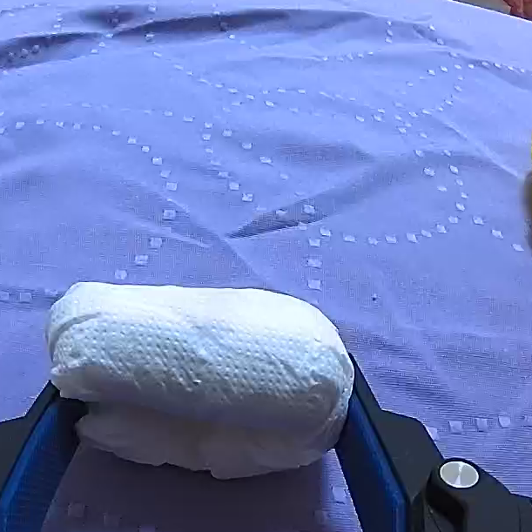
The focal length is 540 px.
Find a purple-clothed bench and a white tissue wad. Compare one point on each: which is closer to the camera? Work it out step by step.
Purple-clothed bench: at (111, 141), depth ≈ 20.0 cm
White tissue wad: at (197, 376), depth ≈ 9.5 cm
Compare the depths: 9.5 < 20.0
Answer: white tissue wad
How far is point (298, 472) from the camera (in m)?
0.120
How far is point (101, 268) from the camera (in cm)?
16.0
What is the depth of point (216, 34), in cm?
25.8
